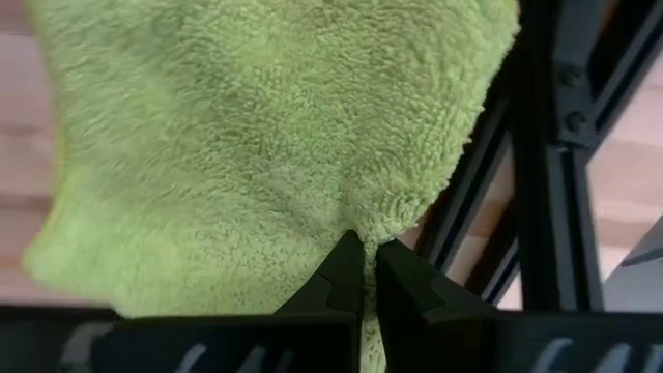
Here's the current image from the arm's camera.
Input: which is deeper the surface at (554, 66) or the surface at (44, 117)
Format: JSON
Output: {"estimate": "surface at (44, 117)"}
Input: the camera and the surface at (549, 119) less than 20 centimeters apart? Format: JSON
Output: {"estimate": true}
Input: Range to the surface at (7, 308) in centimeters? Format: JSON
Output: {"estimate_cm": 23.4}
